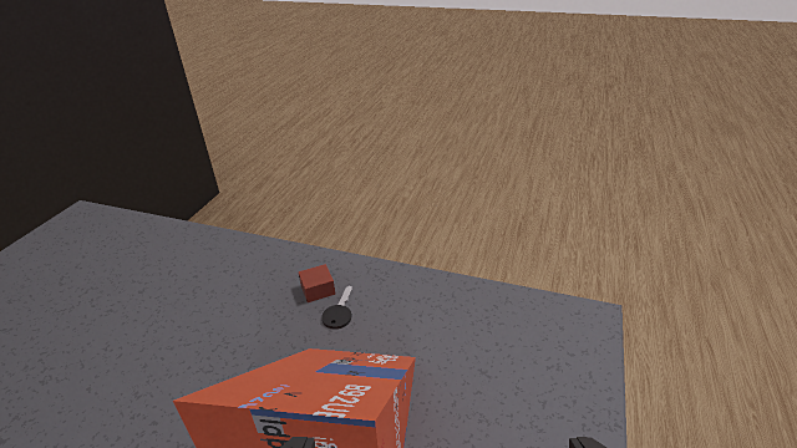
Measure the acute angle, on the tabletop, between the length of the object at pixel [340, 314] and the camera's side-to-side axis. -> 86 degrees
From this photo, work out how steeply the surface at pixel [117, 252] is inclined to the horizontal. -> 0 degrees
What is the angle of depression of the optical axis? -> 36 degrees
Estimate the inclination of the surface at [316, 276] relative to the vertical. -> 90 degrees
